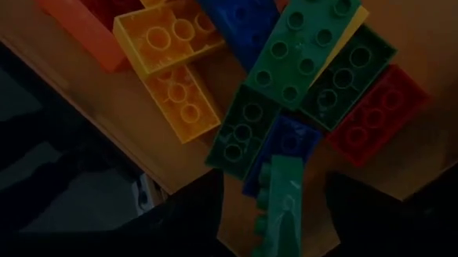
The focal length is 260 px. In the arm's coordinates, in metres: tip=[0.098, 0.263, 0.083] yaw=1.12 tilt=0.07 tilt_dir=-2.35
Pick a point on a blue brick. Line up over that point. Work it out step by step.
Blue brick: at (243, 12)
Where the gripper would land: (275, 129)
Gap right in the image ≈ -0.019 m
Gap up in the image ≈ 0.070 m
Image right, in the arm's axes = (cos(yaw), sin(yaw)) = (cos(1.12), sin(1.12)) = (0.436, 0.900)
Image up, in the arm's axes = (-sin(yaw), cos(yaw)) = (-0.900, 0.436)
Move = gap right × image right + gap up × image up = -0.019 × (0.436, 0.900) + 0.070 × (-0.900, 0.436) = (-0.071, 0.013) m
Target = tip + move = (0.098, 0.263) + (-0.071, 0.013) = (0.027, 0.276) m
Distance to move = √((-0.071)² + 0.013²) = 0.072 m
Lined up already (within 0.02 m)? 0.072 ≥ 0.02, so no
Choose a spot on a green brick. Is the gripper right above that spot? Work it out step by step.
Green brick: at (365, 56)
Where the gripper would land: (275, 129)
Gap right in the image ≈ 0.055 m
Gap up in the image ≈ 0.047 m
Image right, in the arm's axes = (cos(yaw), sin(yaw)) = (cos(1.12), sin(1.12)) = (0.436, 0.900)
Image up, in the arm's axes = (-sin(yaw), cos(yaw)) = (-0.900, 0.436)
Move = gap right × image right + gap up × image up = 0.055 × (0.436, 0.900) + 0.047 × (-0.900, 0.436) = (-0.018, 0.070) m
Target = tip + move = (0.098, 0.263) + (-0.018, 0.070) = (0.080, 0.333) m
Distance to move = √((-0.018)² + 0.070²) = 0.072 m
Lined up (within 0.02 m)? 0.072 ≥ 0.02, so no
